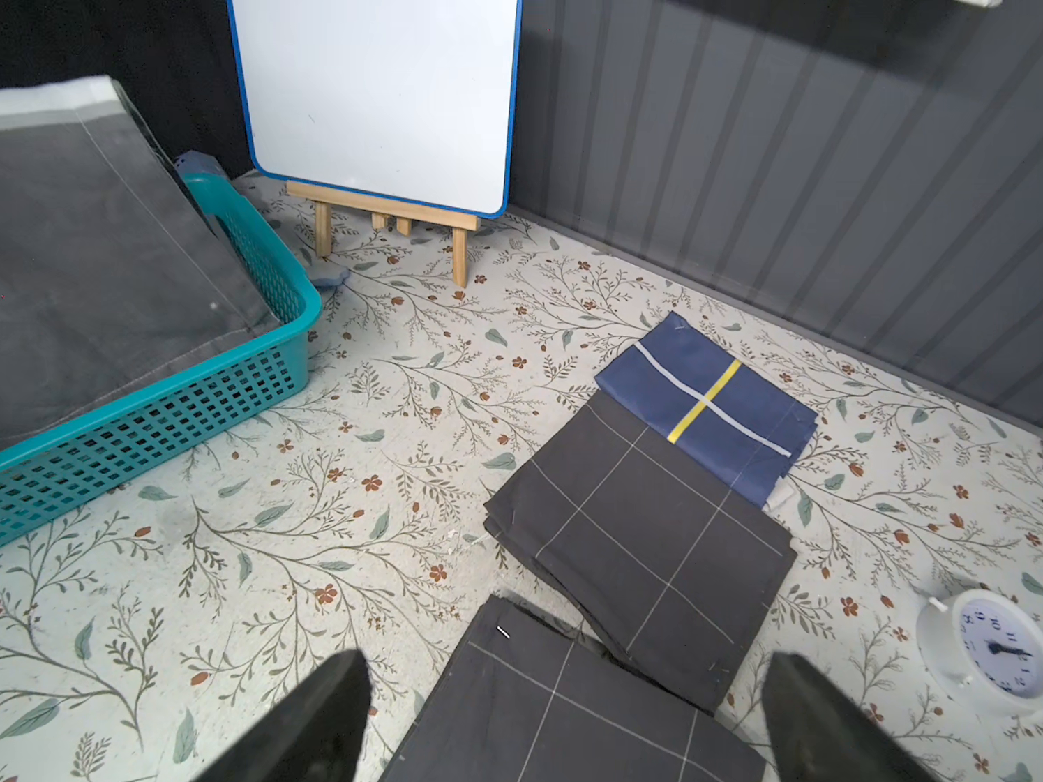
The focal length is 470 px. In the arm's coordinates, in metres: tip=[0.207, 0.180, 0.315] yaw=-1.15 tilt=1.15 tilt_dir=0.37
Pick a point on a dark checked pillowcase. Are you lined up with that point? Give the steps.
Dark checked pillowcase: at (575, 761)
Where the gripper would land, going straight down: (529, 775)
Offset right in the image ≈ 0.032 m
Offset up in the image ≈ 0.008 m
Image right, in the arm's axes = (cos(yaw), sin(yaw)) = (cos(-1.15), sin(-1.15)) = (0.408, -0.913)
Image up, in the arm's axes = (-sin(yaw), cos(yaw)) = (0.913, 0.408)
Move = offset right × image right + offset up × image up = 0.032 × (0.408, -0.913) + 0.008 × (0.913, 0.408) = (0.020, -0.026) m
Goal = tip + move = (0.207, 0.180) + (0.020, -0.026) = (0.227, 0.154) m
Length of the move = √(0.020² + (-0.026)²) = 0.033 m
Lined up (within 0.02 m)? 0.033 ≥ 0.02, so no
